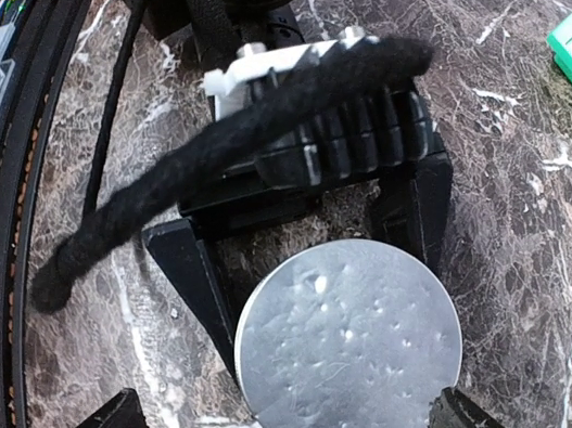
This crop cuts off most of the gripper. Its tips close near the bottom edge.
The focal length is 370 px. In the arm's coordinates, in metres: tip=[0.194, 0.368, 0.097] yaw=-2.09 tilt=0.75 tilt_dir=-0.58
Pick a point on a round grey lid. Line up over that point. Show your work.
Round grey lid: pixel (348, 366)
Where the gripper would land: (285, 399)
Offset right in the picture ~ 0.021 m
Offset up in the picture ~ 0.011 m
Picture right, in the arm's axes = (cos(yaw), sin(yaw)) = (cos(-2.09), sin(-2.09)) = (-0.496, -0.868)
Picture up, in the arm's axes = (-sin(yaw), cos(yaw)) = (0.868, -0.496)
Move = offset right * picture right + offset up * picture up = 0.021 * (-0.496, -0.868) + 0.011 * (0.868, -0.496) = (-0.001, -0.024) m
Goal = tip + move = (0.194, 0.368) + (-0.001, -0.024) = (0.193, 0.344) m
Length of the move = sqrt((-0.001)**2 + (-0.024)**2) = 0.024 m
Lined up before the move (within 0.02 m)? 0.024 >= 0.02, so no
